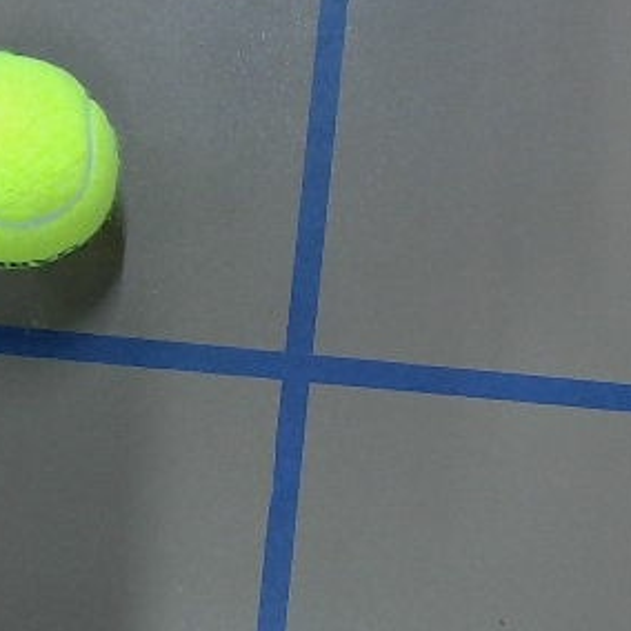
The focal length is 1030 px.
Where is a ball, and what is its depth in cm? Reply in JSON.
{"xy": [5, 147], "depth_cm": 30.2}
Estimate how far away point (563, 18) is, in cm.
38.0
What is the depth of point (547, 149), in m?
0.377
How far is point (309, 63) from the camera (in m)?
0.373
